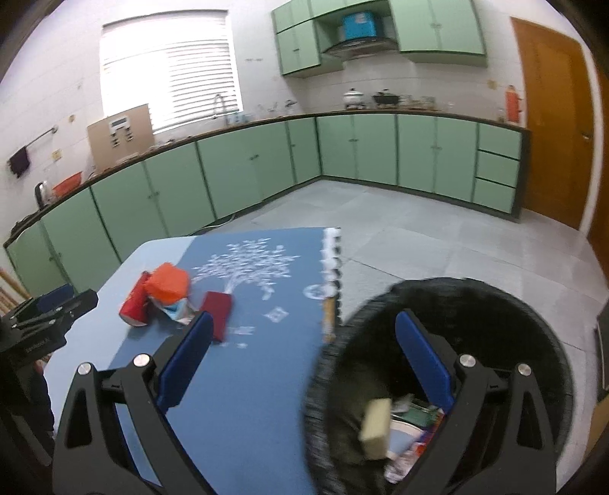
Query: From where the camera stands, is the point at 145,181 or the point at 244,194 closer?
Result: The point at 145,181
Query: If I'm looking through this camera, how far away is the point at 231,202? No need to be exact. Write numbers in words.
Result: Six feet
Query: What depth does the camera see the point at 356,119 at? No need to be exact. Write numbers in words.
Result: Six feet
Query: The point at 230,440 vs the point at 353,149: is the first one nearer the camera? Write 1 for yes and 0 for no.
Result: 1
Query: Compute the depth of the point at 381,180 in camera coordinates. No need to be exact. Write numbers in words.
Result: Seven feet
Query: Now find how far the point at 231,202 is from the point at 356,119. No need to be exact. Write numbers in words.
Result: Four feet
